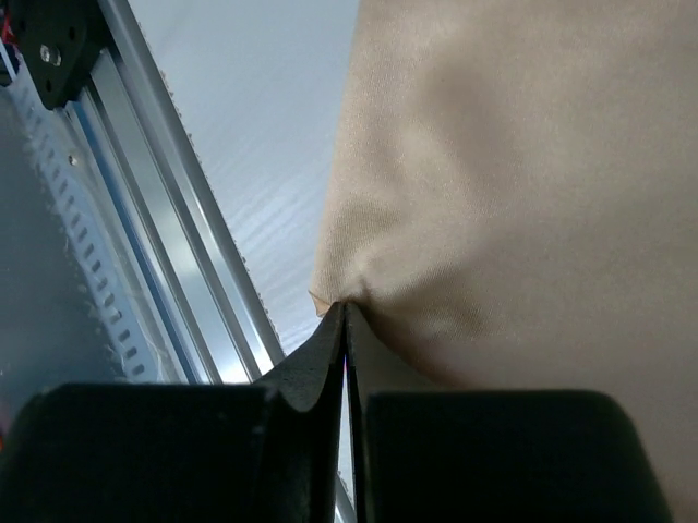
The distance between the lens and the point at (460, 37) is 11.1 cm.
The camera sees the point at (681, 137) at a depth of 8.8 cm.
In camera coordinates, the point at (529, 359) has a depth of 11.5 cm.
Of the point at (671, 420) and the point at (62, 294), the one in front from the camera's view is the point at (671, 420).
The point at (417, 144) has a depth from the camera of 12.5 cm.
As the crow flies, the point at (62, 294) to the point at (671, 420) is 33.1 cm.
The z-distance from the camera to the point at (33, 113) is 26.2 cm.
